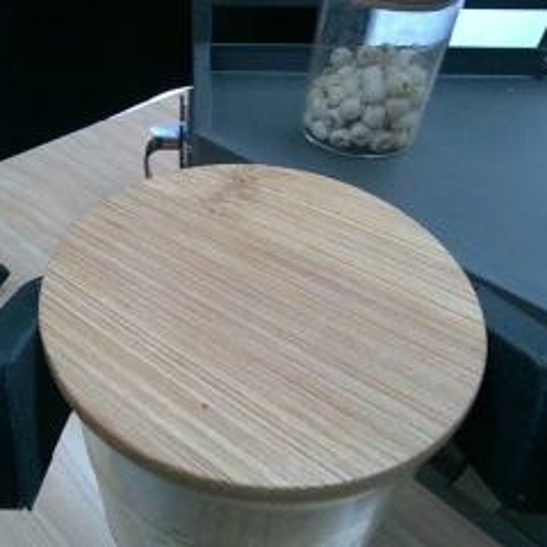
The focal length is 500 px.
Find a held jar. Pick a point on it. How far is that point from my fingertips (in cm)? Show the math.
Where the fingertips would meet: at (241, 303), depth: about 11.2 cm
Held jar: at (256, 343), depth: about 6.9 cm
Ahead = object depth - fingertip depth = 6.9 - 11.2 = -4.3 cm
Right of the fingertips: about -0.1 cm
Down from the fingertips: about 0.3 cm
Straight-line distance = sqrt(ahead^2 + right^2 + down^2) = sqrt((-4.3)^2 + (-0.1)^2 + 0.3^2) = 4.3 cm
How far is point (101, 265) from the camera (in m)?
0.079
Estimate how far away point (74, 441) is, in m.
0.243
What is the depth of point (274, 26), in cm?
133.9
